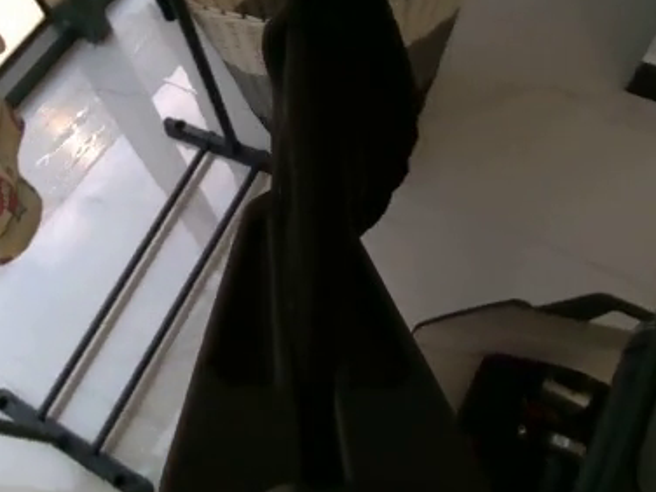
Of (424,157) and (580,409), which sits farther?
(424,157)

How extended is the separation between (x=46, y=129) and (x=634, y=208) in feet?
4.57

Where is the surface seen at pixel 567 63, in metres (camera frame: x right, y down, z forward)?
(0.545, -0.423, 1.394)

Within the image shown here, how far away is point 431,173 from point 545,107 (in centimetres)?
30.3

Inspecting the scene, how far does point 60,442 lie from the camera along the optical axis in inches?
42.15

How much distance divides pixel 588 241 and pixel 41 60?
4.667 ft

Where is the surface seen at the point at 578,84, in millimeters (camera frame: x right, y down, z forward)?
(557, -367, 1371)

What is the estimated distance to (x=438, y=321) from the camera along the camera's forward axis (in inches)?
36.43

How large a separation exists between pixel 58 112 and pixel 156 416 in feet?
2.86

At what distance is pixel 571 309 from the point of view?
0.95m

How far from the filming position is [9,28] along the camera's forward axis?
4.735 ft

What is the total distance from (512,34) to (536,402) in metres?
0.91

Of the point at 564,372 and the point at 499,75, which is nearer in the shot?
the point at 564,372

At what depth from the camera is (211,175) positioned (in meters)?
1.32

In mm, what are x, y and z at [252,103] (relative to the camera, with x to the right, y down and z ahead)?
(-161, -298, 1170)

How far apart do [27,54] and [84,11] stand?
20.3cm

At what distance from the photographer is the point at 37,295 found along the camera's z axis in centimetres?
123.6

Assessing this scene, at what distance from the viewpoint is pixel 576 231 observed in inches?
48.54

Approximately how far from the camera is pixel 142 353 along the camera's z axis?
1161 mm

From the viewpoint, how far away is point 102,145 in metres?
1.39
